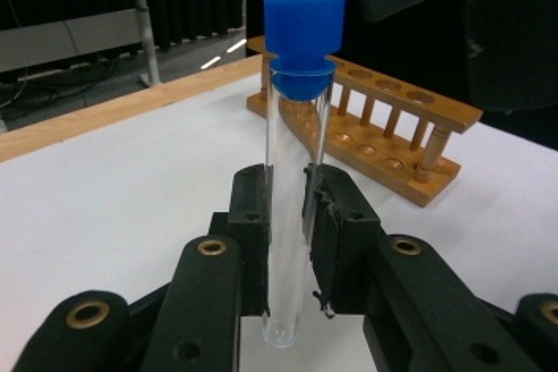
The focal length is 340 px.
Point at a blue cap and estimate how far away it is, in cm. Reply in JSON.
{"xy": [304, 13], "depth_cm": 5.8}
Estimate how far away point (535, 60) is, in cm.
8.1
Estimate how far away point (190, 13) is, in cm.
227.3
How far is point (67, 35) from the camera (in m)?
1.49
